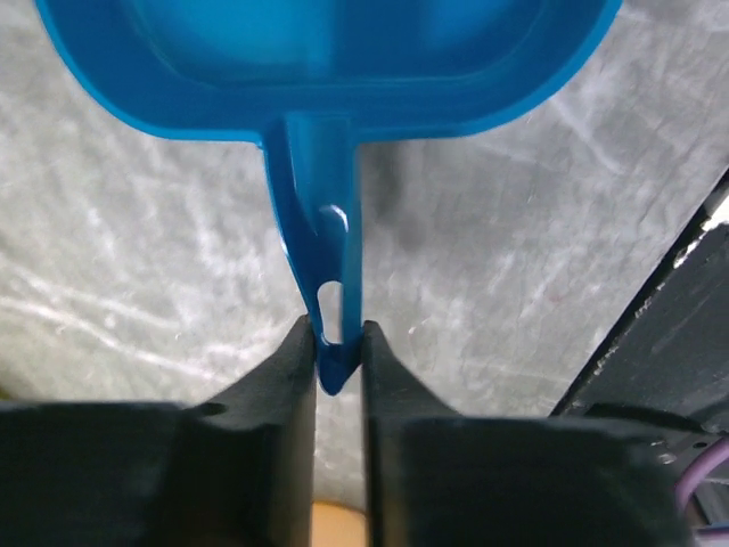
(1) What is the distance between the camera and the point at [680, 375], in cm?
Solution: 19.6 cm.
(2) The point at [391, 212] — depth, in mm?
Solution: 154 mm.
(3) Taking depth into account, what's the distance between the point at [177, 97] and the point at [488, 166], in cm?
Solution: 9.1 cm.
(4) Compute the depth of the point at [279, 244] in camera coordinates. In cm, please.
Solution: 16.6 cm.
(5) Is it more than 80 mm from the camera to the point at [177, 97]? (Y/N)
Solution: Y.
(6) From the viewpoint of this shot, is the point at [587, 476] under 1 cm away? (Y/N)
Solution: N.
